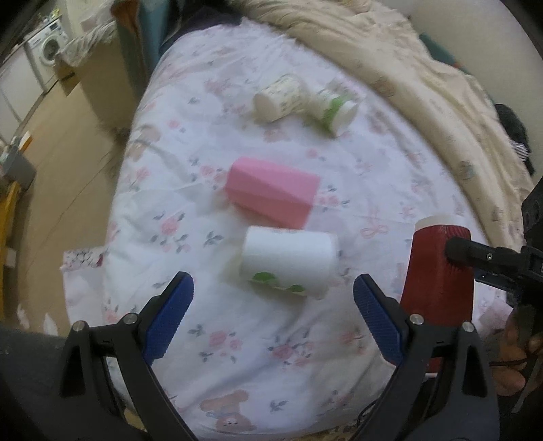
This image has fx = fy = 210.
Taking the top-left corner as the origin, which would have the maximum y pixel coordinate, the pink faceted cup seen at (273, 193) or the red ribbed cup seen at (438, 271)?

The red ribbed cup.

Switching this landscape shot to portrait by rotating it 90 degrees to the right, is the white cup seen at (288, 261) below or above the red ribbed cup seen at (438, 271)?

Above.

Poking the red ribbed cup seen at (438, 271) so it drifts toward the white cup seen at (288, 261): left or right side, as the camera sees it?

Right.

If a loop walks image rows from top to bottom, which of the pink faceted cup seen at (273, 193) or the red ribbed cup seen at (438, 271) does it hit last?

The red ribbed cup.

